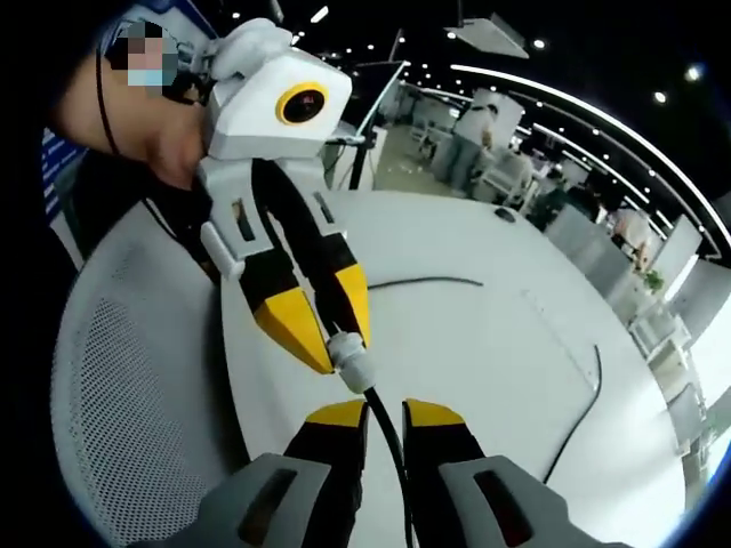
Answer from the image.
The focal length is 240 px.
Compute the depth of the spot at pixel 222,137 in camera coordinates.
0.079 meters, roughly.
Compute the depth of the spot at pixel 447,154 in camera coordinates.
3.028 meters, roughly.
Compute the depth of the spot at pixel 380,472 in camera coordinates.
0.190 meters, roughly.
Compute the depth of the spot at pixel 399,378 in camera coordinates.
0.278 meters, roughly.
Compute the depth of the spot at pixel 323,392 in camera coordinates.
0.242 meters, roughly.
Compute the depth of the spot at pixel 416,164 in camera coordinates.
3.665 meters, roughly.
